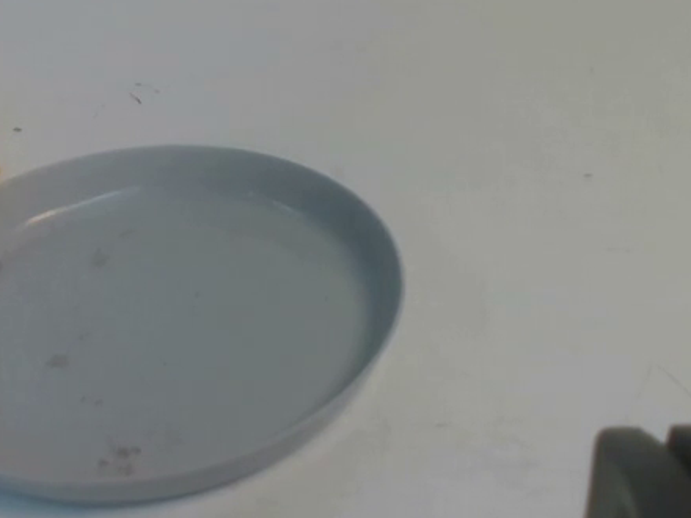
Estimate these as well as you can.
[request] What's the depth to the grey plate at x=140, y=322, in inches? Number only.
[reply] 13.1
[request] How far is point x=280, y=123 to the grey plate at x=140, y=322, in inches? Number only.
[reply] 5.9
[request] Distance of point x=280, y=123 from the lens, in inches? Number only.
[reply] 17.6
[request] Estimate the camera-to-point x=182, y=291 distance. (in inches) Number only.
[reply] 13.6
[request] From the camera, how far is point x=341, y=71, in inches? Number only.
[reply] 19.3
